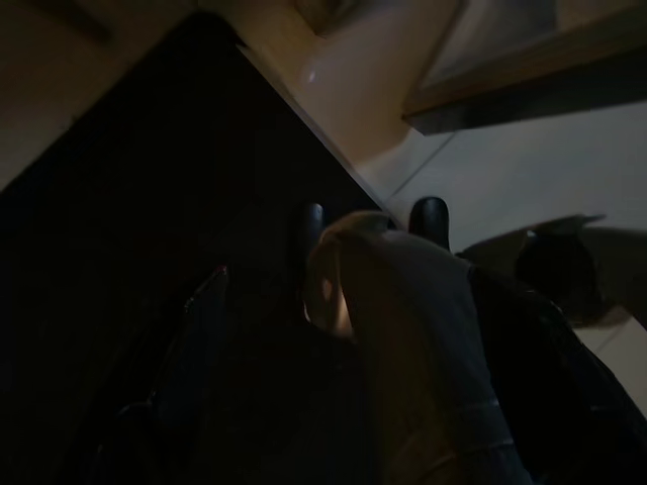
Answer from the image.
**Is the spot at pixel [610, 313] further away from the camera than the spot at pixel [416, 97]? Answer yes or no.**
no

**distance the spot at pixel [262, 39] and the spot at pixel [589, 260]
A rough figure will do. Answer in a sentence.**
The distance from the spot at pixel [262, 39] to the spot at pixel [589, 260] is 48 centimeters.

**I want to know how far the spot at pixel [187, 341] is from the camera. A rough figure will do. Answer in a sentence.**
The estimated depth of the spot at pixel [187, 341] from the camera is 8 centimeters.

